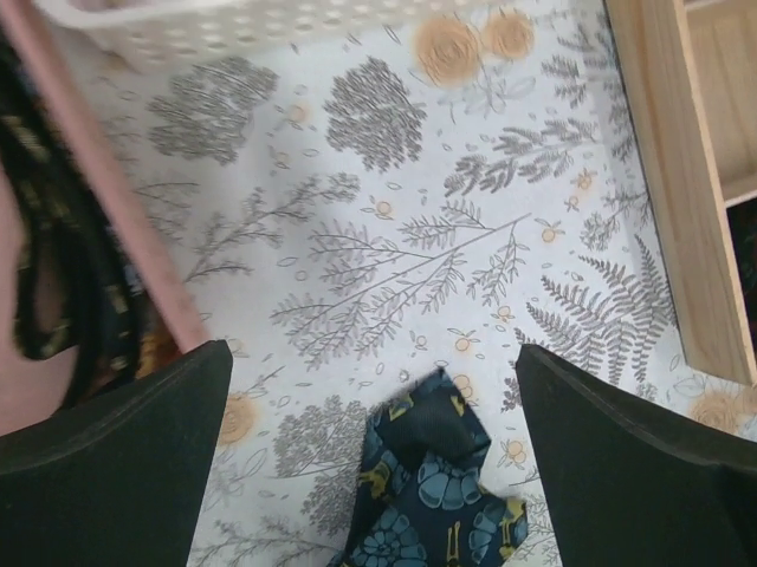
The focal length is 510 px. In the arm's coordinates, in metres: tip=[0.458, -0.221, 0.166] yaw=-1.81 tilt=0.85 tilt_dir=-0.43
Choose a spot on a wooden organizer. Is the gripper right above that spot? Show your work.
Wooden organizer: at (755, 71)
Going straight down, the gripper lands at: (323, 310)
Gap right in the picture ≈ 0.284 m
Gap up in the picture ≈ 0.157 m
Picture right, in the arm's axes = (cos(yaw), sin(yaw)) = (cos(-1.81), sin(-1.81)) = (-0.237, -0.972)
Picture up, in the arm's axes = (-sin(yaw), cos(yaw)) = (0.972, -0.237)
Move = gap right · picture right + gap up · picture up = 0.284 · (-0.237, -0.972) + 0.157 · (0.972, -0.237) = (0.085, -0.313) m
New position = tip + move = (0.458, -0.221) + (0.085, -0.313) = (0.543, -0.534) m
Distance to move = √(0.085² + (-0.313)²) = 0.324 m
Lined up (within 0.02 m)? 0.324 ≥ 0.02, so no
